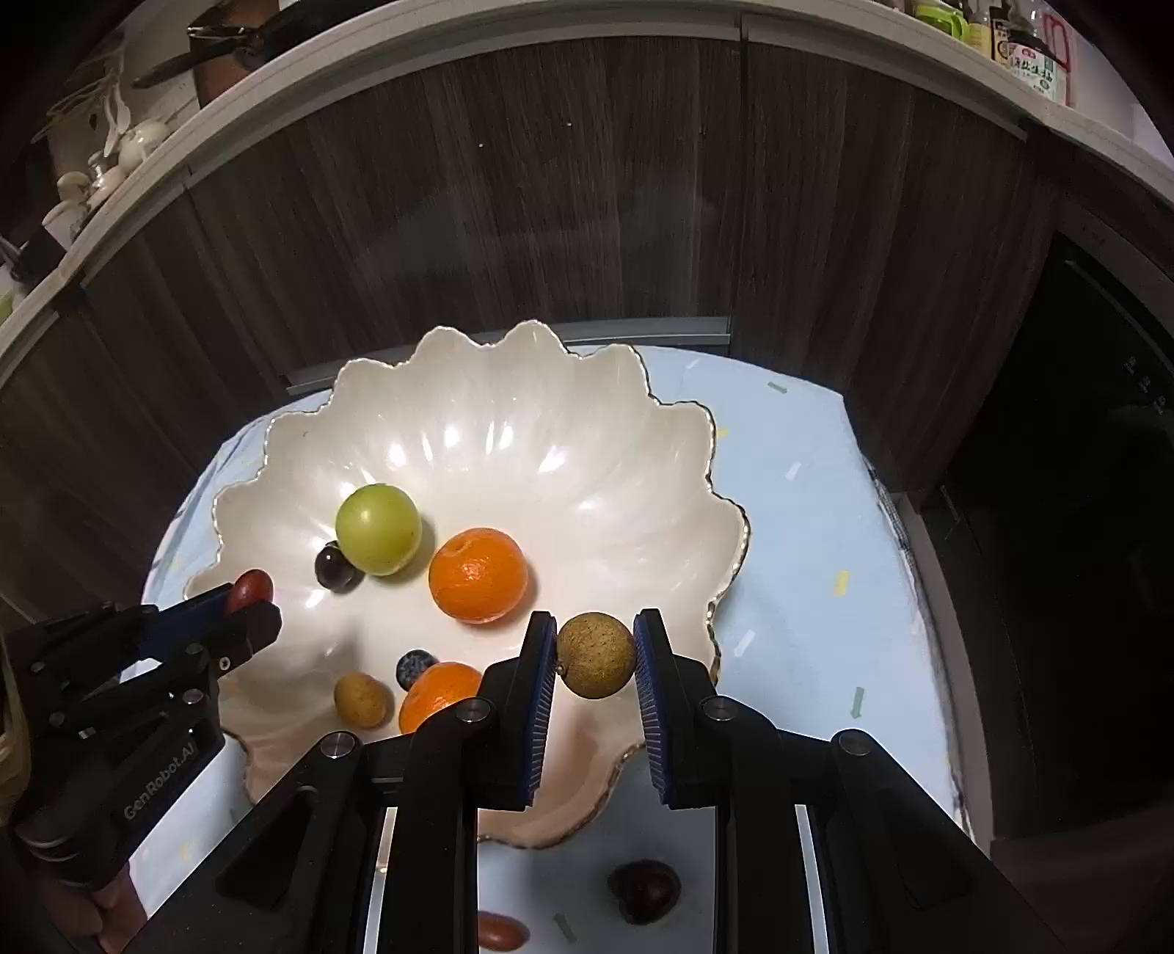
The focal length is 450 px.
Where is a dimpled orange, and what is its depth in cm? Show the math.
Pixel: (479, 574)
Endpoints: (454, 535), (502, 618)
Size in the image = sqrt((502 - 454)^2 + (618 - 535)^2) = 96 px
Real size ≈ 4.4 cm
Distance = focal length * real size / size in the image = 450 * 4.4 / 96 = 20.6 cm
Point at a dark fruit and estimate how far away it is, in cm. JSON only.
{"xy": [644, 890], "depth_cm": 12.6}
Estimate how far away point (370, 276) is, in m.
0.405
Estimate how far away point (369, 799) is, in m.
0.057
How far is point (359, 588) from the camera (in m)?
0.236
